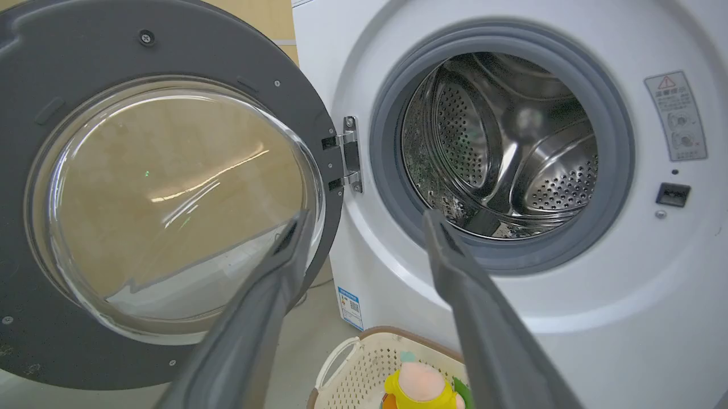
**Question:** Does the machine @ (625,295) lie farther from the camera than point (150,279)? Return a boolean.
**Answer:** false

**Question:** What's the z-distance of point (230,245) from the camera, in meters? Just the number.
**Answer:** 0.422

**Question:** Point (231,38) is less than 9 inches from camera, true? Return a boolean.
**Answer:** false

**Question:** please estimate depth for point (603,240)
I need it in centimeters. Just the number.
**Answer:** 30.8

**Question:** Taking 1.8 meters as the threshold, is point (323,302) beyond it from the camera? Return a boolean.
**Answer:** false

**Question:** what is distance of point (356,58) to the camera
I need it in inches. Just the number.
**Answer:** 16.8

